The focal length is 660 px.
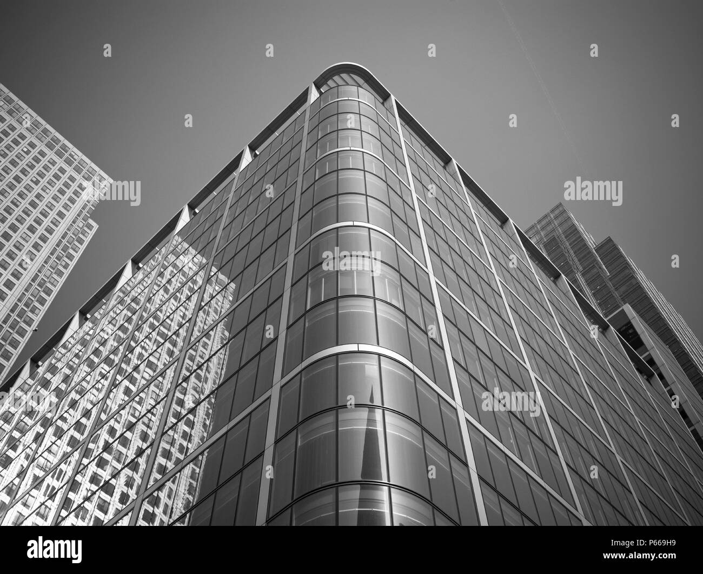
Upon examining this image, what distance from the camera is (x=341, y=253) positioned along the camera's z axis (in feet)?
90.3

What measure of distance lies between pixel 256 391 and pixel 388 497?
9.02 meters

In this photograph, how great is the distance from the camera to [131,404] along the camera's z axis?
119 feet

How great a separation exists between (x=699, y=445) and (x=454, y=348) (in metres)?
60.8

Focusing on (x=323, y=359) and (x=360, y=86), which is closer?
(x=323, y=359)

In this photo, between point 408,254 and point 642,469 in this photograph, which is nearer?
point 408,254

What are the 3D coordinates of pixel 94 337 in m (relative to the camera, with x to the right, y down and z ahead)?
(-20.93, 4.11, 53.53)

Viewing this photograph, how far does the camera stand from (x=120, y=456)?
1298 inches

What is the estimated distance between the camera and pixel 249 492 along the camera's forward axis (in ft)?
70.8

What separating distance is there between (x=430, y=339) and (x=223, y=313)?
12.2 m

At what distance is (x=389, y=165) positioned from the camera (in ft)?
124

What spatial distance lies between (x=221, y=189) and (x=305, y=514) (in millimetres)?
40964

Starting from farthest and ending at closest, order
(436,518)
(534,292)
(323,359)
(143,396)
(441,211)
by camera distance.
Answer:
1. (534,292)
2. (441,211)
3. (143,396)
4. (323,359)
5. (436,518)

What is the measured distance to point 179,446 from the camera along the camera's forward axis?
1123 inches

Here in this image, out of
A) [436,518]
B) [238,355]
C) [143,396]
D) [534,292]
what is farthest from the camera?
[534,292]

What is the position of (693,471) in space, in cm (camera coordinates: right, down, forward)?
(2733, 1476, 5256)

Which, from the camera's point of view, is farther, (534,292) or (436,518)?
(534,292)

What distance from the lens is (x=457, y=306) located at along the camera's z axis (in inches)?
1284

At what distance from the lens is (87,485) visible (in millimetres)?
34625

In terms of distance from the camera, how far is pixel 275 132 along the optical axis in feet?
183

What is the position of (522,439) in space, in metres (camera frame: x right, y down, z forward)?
(7.51, 6.70, 28.94)

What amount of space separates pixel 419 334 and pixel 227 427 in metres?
8.51

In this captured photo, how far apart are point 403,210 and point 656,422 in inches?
1324
